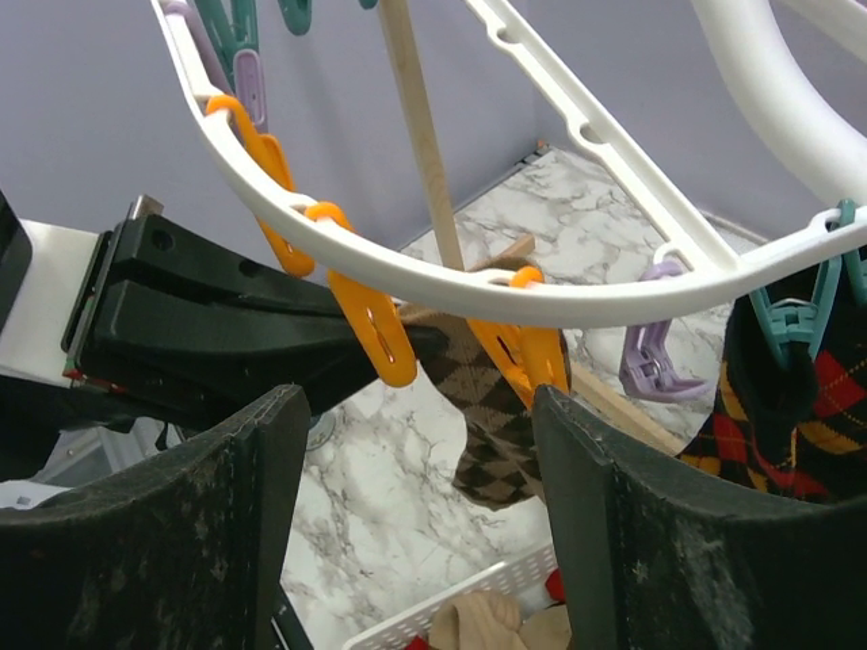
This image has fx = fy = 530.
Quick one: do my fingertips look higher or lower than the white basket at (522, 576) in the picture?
higher
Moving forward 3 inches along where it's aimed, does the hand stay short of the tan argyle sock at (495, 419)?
no
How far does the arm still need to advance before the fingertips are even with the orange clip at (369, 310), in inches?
approx. 1.8 inches
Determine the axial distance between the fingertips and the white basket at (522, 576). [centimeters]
approx. 5.1 centimeters
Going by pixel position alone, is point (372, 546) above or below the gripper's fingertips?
below
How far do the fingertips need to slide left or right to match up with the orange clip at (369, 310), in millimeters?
left: 18 millimeters
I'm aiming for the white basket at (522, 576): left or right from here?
right
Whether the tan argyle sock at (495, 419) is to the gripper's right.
yes
